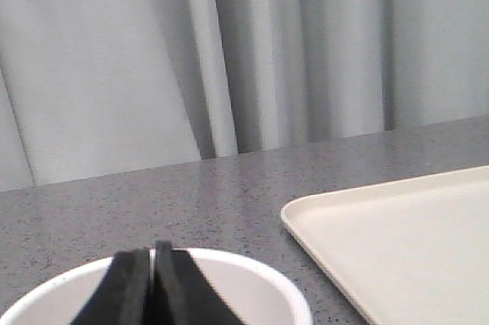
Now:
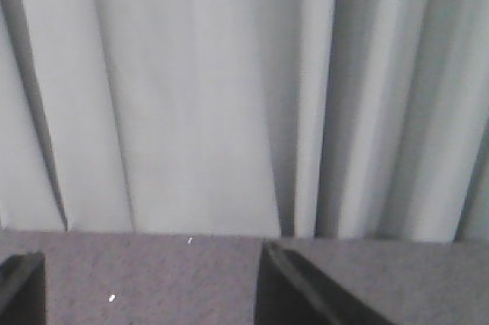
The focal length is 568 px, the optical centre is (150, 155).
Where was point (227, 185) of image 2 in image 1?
[129, 104]
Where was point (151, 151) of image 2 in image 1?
[38, 76]
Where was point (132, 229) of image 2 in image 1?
[32, 182]
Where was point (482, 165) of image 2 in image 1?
[387, 47]
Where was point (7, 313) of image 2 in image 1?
on the gripper
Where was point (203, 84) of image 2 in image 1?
out of view
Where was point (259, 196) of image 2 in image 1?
[167, 112]
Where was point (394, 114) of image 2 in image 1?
out of view
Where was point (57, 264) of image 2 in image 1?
out of view
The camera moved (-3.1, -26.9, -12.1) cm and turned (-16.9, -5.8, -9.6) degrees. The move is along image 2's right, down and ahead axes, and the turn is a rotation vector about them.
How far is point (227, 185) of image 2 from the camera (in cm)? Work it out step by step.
In image 1: (129, 104)
Lens distortion: small
Corrected for the turn = (129, 104) rotated by (16.9, 5.8, 9.6) degrees = (212, -73)
Parallax in y = -73 - 185 = -258 px
Pixels from centre = -73 - 155 = -228 px
Depth = (focal length * move down - pixels from centre * move ahead) / parallax = (568 * (-26.9) - (-228) * (-12.1)) / (-258) = (-15279.2 - 2758.8) / (-258) = -18038 / (-258) = 69.9 cm
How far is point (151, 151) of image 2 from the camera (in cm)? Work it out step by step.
In image 1: (38, 76)
Lens distortion: small
Corrected for the turn = (38, 76) rotated by (16.9, 5.8, 9.6) degrees = (120, -119)
Parallax in y = -119 - 151 = -270 px
Pixels from centre = -119 - 155 = -274 px
Depth = (focal length * move down - pixels from centre * move ahead) / parallax = (568 * (-26.9) - (-274) * (-12.1)) / (-270) = (-15279.2 - 3315.4) / (-270) = -18594.6 / (-270) = 68.9 cm
